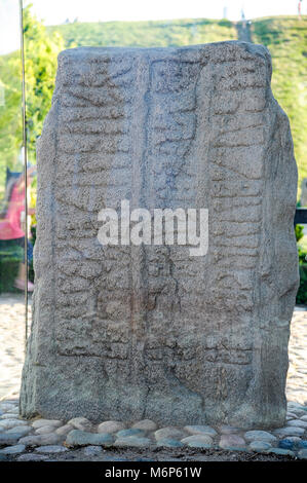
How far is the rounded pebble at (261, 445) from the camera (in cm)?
316.8
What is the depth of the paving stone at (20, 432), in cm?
341.8
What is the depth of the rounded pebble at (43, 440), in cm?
326.0
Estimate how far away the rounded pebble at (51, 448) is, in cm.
315.0
